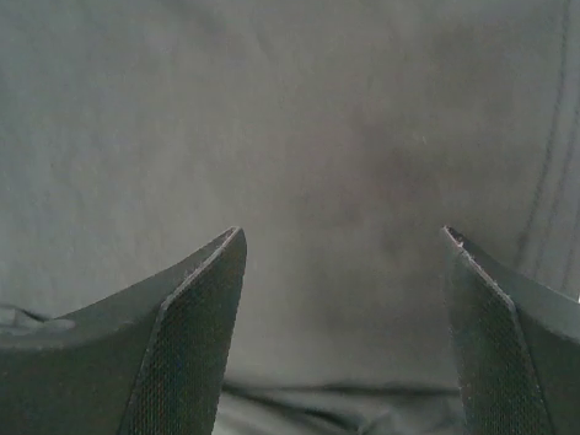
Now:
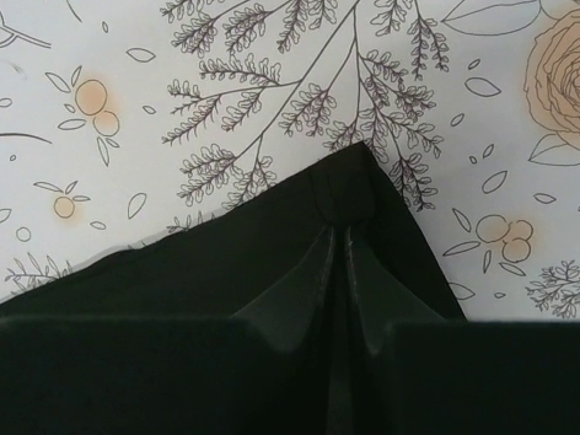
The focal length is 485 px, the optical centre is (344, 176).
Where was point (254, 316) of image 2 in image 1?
on the gripper
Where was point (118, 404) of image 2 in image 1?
on the gripper
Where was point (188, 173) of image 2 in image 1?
out of view
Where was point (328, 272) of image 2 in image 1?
on the gripper
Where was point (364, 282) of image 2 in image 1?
on the gripper
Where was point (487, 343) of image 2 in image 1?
on the gripper
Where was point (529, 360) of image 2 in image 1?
on the gripper
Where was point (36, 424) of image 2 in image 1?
on the gripper
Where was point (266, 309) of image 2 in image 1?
on the gripper
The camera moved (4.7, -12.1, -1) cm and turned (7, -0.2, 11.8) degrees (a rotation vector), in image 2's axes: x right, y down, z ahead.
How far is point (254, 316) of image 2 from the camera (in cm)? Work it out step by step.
Match in image 1: it moves with the camera, so can't triangulate
Estimated depth ≈ 8.2 cm
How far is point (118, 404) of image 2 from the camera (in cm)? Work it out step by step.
Match in image 1: it moves with the camera, so can't triangulate
Estimated depth ≈ 3.1 cm
